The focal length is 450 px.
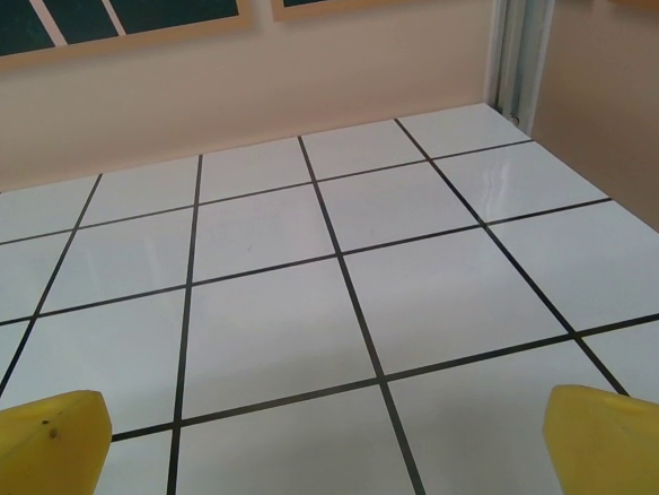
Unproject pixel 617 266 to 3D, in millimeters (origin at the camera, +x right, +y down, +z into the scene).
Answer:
(167, 11, 261)

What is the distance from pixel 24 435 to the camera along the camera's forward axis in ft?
0.229

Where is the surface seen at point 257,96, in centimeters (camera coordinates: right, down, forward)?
(-7.3, -15.3, 45.2)

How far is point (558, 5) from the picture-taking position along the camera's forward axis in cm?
41.8

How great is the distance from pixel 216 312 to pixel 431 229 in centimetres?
15.2

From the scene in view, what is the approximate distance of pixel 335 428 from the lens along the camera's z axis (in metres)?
0.198

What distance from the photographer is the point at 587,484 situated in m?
0.082

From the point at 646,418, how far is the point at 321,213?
274mm

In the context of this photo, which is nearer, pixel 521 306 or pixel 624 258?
pixel 521 306

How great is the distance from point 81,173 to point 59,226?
0.116 metres

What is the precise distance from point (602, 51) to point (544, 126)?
9.4cm

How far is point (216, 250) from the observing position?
31.4cm

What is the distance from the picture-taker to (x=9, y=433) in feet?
0.232

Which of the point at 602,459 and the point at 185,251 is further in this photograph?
the point at 185,251

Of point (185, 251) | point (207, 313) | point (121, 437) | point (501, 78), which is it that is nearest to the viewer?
point (121, 437)

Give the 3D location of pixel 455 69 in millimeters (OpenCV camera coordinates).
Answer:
(133, -189, 475)

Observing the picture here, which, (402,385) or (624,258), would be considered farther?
(624,258)

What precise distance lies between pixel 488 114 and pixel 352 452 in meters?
0.366

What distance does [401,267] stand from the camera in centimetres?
28.0

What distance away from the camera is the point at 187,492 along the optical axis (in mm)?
182

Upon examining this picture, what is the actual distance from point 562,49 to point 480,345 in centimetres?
33.5

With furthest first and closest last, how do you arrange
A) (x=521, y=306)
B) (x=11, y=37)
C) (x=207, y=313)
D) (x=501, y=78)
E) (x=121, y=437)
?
(x=501, y=78) → (x=11, y=37) → (x=207, y=313) → (x=521, y=306) → (x=121, y=437)

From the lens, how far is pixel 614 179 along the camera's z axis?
37.3cm
